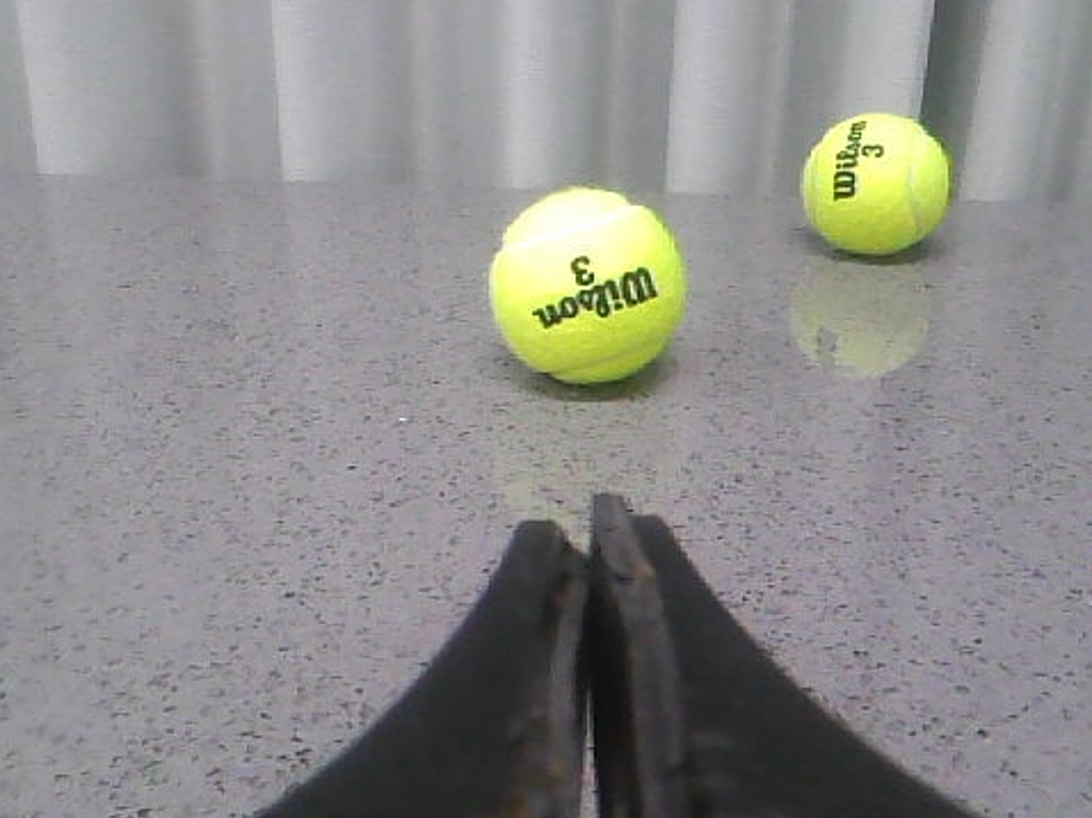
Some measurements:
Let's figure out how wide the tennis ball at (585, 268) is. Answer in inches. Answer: Close to 2.6 in.
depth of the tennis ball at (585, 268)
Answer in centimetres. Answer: Roughly 36.4 cm.
